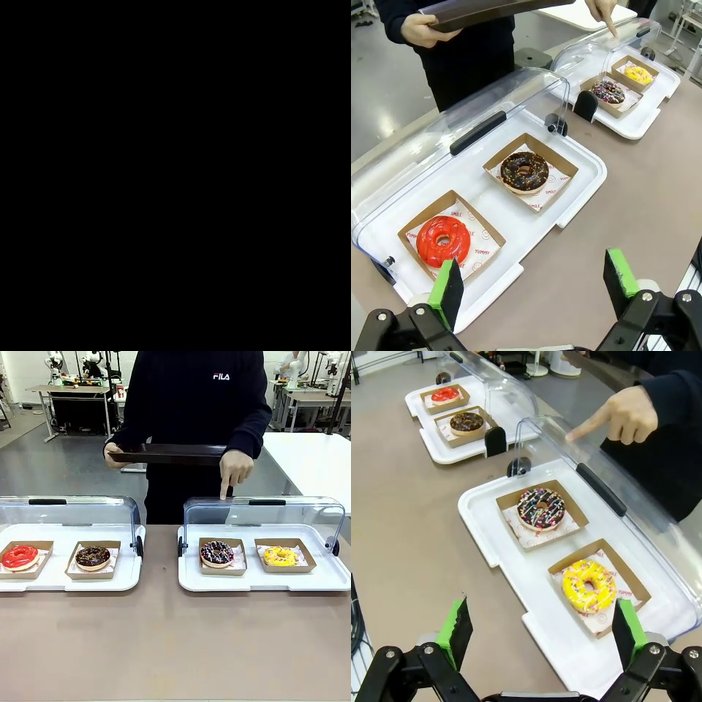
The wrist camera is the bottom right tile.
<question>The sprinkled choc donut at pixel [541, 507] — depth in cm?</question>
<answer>51.4 cm.</answer>
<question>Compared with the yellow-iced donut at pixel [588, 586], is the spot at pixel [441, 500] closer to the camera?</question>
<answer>No.</answer>
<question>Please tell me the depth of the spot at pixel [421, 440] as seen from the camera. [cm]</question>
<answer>67.1 cm.</answer>
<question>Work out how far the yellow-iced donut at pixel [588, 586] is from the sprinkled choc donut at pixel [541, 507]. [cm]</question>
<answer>17.7 cm.</answer>
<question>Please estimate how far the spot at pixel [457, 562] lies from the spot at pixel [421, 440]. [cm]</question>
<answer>40.4 cm.</answer>
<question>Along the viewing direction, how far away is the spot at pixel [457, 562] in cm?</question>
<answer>46.9 cm.</answer>
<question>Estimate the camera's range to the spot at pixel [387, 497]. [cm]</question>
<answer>54.7 cm.</answer>
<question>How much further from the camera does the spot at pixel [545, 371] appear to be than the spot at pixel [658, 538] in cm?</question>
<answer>263.3 cm.</answer>
